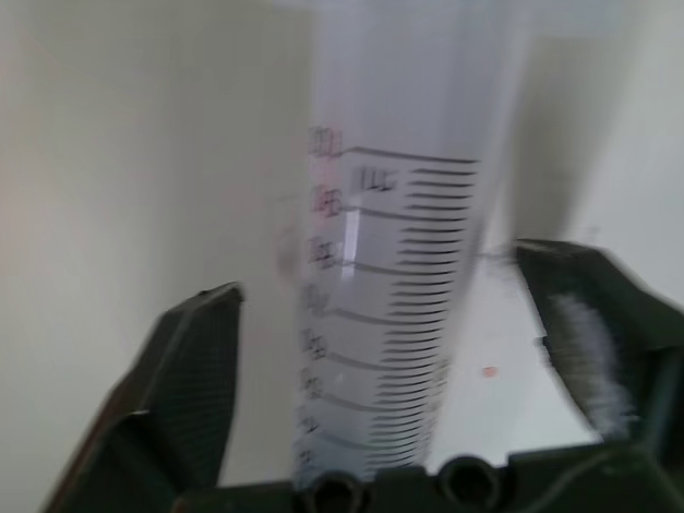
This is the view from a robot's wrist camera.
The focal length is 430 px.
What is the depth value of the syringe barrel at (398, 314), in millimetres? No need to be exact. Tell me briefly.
I'd estimate 74 millimetres.
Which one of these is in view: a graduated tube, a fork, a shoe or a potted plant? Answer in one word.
Tube
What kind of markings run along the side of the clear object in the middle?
It has a scale of dark graduation lines with numbers beside them.
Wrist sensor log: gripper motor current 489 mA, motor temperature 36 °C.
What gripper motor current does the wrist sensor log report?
The gripper motor current is 489 mA.
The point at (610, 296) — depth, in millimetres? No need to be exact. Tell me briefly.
Roughly 68 millimetres from the viewpoint.
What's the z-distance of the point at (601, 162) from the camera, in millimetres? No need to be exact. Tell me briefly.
Roughly 94 millimetres from the viewpoint.
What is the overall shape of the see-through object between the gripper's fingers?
A long cylinder
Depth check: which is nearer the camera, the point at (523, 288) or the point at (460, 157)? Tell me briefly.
The point at (460, 157) is in front.
